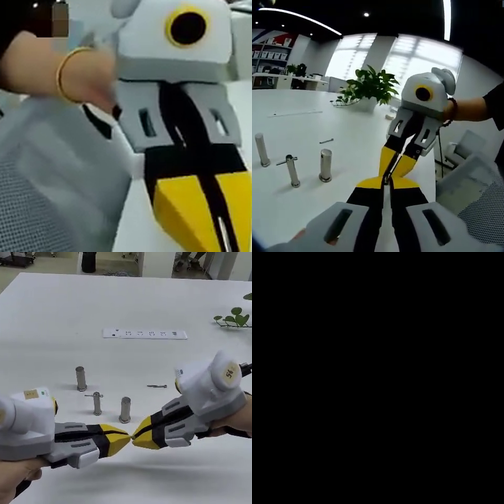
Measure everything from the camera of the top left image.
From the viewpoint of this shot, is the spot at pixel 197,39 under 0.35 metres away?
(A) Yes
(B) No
A
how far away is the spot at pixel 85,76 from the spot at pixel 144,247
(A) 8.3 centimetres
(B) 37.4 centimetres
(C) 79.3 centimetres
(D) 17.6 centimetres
D
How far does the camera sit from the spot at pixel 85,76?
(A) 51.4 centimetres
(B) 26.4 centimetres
B
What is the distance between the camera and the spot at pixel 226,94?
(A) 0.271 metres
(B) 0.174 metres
B
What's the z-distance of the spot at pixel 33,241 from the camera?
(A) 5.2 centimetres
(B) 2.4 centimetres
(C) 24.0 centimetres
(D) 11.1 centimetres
C
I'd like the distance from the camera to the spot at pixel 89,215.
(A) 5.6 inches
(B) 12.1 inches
B
